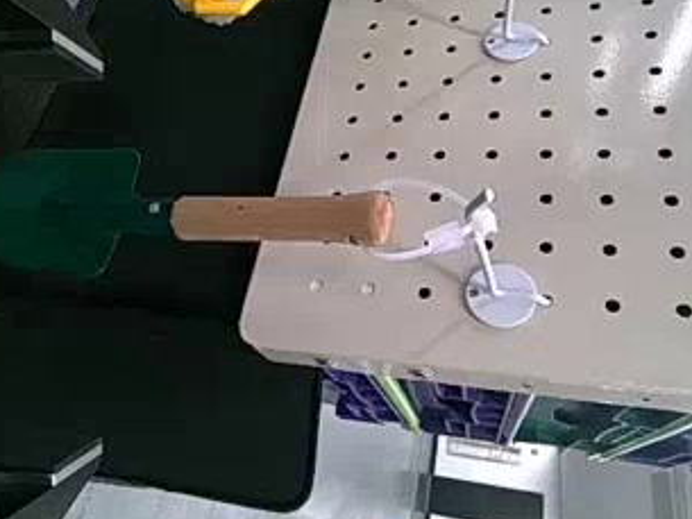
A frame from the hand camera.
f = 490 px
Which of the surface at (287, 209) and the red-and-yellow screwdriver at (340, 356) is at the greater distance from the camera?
Red-and-yellow screwdriver not visible.
Find the blade. Give the pixel, then the depth in inches.
(53, 211), 8.5 inches
At which pixel can you see the tan handle, and how far away, in inches?
(282, 216), 7.1 inches
